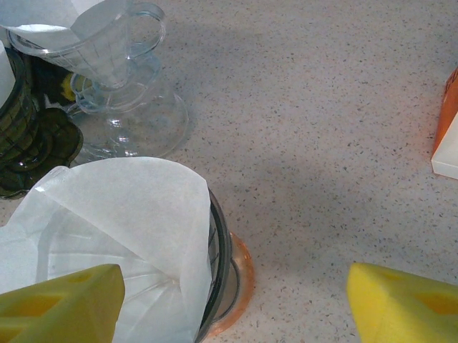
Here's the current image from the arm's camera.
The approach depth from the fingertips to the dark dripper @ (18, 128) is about 15.4 centimetres.
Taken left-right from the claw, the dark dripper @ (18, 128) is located 17.8 centimetres left.
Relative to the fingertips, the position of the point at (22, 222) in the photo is higher.
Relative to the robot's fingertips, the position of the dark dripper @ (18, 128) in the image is higher.
